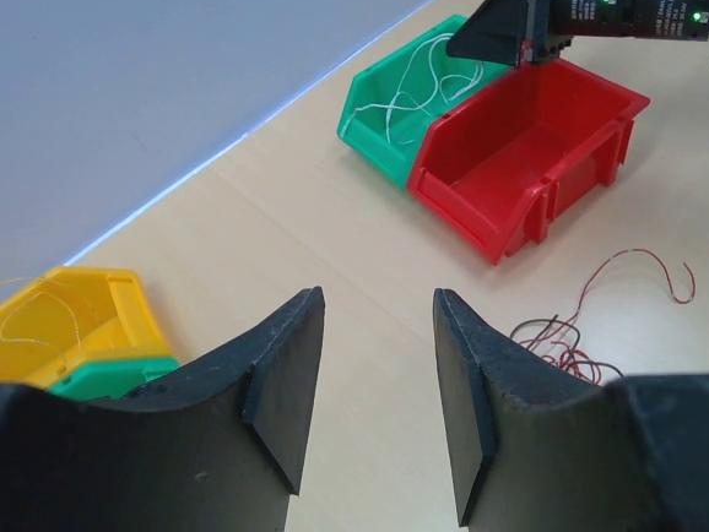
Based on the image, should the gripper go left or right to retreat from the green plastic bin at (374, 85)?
Right
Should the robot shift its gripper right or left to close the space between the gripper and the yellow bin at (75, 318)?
Left
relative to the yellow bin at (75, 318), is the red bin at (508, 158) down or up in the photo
Up
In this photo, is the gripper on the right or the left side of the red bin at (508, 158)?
Left
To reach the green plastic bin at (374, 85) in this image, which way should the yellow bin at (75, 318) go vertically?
Up
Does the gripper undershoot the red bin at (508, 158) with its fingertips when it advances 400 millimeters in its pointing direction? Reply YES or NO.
NO
